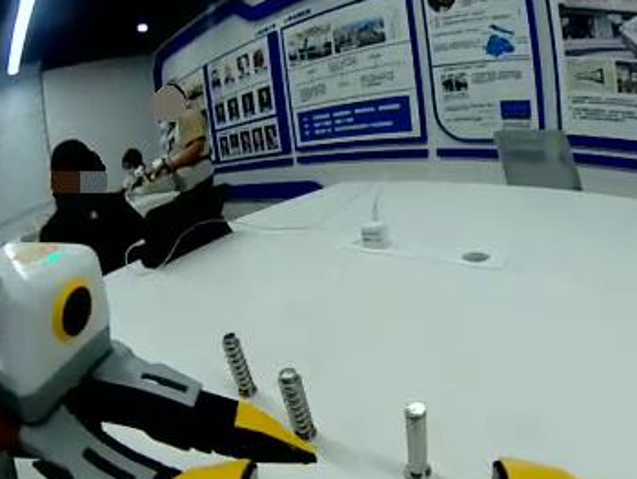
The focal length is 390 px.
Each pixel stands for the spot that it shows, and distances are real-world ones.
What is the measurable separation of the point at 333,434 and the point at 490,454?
4.38 inches

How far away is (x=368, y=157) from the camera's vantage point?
2749mm

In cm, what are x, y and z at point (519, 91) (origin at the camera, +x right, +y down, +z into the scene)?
(109.7, -87.7, 184.9)

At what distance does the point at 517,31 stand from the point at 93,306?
2.316m

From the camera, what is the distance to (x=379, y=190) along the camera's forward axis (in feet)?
3.681

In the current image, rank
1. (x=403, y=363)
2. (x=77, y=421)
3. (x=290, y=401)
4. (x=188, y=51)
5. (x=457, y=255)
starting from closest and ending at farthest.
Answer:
(x=77, y=421)
(x=290, y=401)
(x=403, y=363)
(x=457, y=255)
(x=188, y=51)

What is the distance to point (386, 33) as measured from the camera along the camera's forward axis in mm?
2286

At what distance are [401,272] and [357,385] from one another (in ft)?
0.796

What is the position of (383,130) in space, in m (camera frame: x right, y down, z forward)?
(0.431, -0.770, 2.579)

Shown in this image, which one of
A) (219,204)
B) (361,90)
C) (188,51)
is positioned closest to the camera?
(219,204)

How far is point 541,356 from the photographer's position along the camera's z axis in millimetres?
281

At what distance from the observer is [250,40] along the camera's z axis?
3142mm

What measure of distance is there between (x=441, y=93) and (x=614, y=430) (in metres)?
2.334

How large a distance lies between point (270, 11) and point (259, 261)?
9.913ft

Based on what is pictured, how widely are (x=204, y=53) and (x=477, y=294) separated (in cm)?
406.3

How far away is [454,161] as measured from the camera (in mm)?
2302

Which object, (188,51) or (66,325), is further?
(188,51)

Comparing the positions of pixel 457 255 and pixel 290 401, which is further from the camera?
pixel 457 255

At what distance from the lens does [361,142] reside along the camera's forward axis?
108.17 inches

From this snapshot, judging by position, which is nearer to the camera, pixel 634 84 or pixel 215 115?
pixel 634 84

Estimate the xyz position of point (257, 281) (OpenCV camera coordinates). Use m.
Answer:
(-0.092, 0.061, 0.568)

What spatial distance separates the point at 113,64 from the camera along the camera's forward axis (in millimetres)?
4072

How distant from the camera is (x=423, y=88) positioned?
2257 mm
